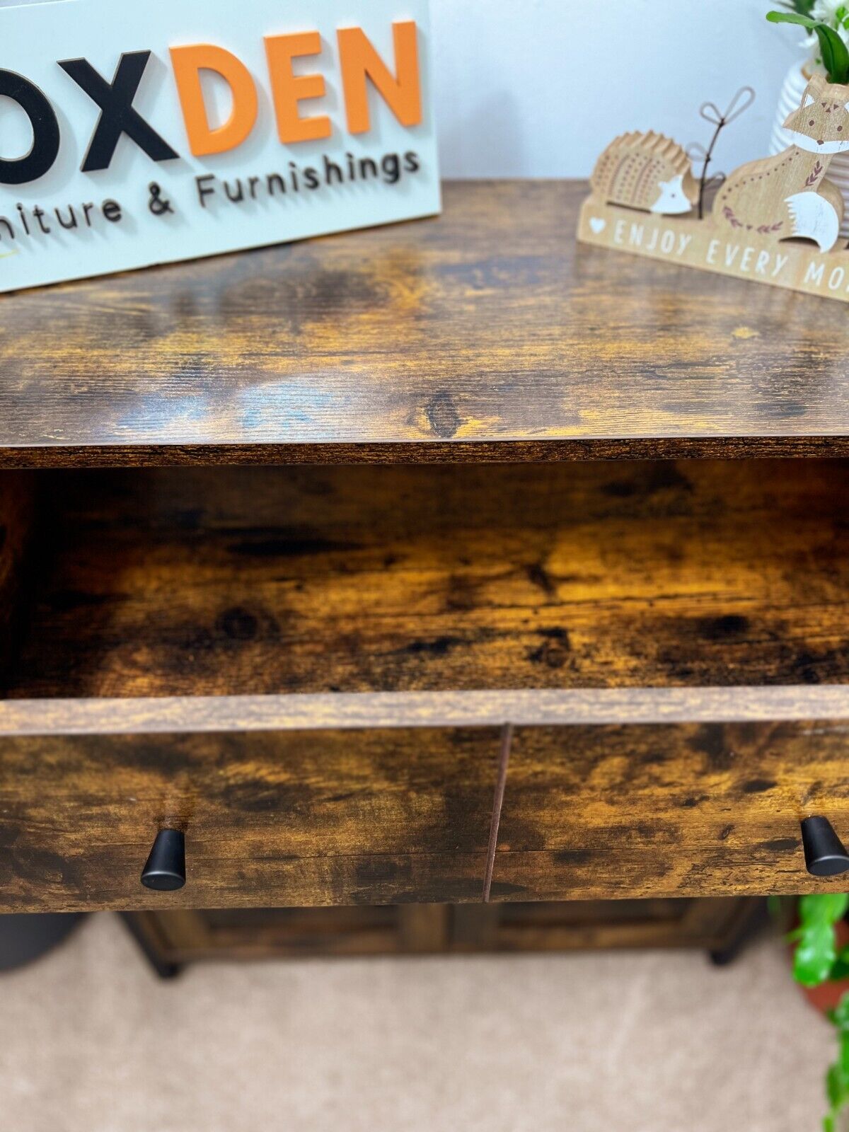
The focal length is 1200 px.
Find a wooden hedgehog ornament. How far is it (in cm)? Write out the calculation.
Location: (645, 175)
Endpoints: (597, 163), (697, 187)
Size in the image = √((697 - 597)² + (187 - 163)²) = 103 px
Real size ≈ 6.7 cm
Depth = focal length · real size / size in the image = 1200 · 6.7 / 103 = 78.1 cm
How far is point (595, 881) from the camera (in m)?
0.699
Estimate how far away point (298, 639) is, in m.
0.779
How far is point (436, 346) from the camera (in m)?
0.712
